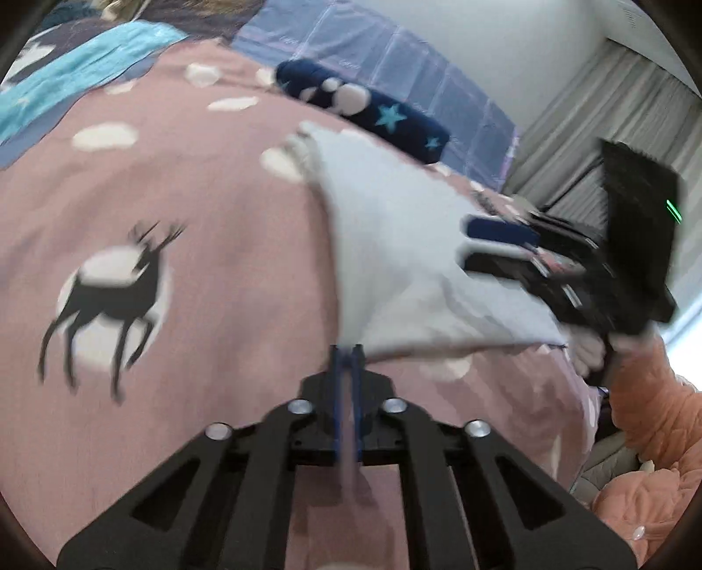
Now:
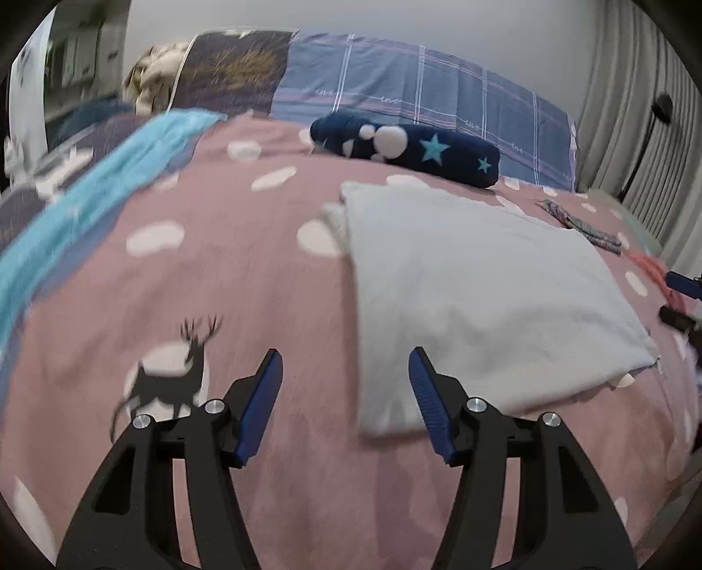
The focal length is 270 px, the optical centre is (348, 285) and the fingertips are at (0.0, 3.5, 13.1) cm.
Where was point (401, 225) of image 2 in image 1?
[357, 167]
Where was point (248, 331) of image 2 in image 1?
[212, 241]
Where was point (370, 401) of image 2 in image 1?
[351, 317]
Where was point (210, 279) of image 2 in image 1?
[166, 185]
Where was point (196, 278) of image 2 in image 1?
[150, 181]
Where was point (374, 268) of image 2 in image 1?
[346, 199]
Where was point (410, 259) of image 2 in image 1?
[373, 199]
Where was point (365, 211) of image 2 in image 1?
[326, 148]
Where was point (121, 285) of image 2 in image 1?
[64, 179]
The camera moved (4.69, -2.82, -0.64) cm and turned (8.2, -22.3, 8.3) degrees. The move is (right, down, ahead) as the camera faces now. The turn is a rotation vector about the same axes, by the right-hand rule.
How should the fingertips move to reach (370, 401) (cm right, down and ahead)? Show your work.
In image 1: (351, 317)
Lens distortion: small
Without the rotation = (351, 317) rotated by (-8.2, 22.3, -8.3) degrees = (472, 353)
Parallax in x = 472 − 370 = 102 px
Pixels from centre = 472 − 348 = 124 px
Depth = (focal length × move right − pixels from centre × move ahead) ÷ parallax = (270 × 4.69 − 124 × (-0.64)) ÷ 102 = (1266.3 − (-79.36)) ÷ 102 = 1345.66 ÷ 102 = 13.2 cm
Right of the camera ≈ 1.2 cm
Down from the camera ≈ 6.1 cm
Offset = (right, down, depth) − fingertips = (1.2, 6.1, 13.2) − (0.0, 3.5, 13.1) = (1.2, 2.6, 0.1) cm
Between the fingers? no
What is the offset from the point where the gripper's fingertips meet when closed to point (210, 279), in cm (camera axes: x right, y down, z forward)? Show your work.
In image 1: (166, 185)
Lens distortion: too large to triangulate
Depth ≈ 20.7 cm
Right of the camera ≈ -11.6 cm
Down from the camera ≈ -0.4 cm
Offset = (right, down, depth) − fingertips = (-11.6, -0.4, 20.7) − (0.0, 3.5, 13.1) = (-11.6, -3.9, 7.6) cm
Between the fingers? no
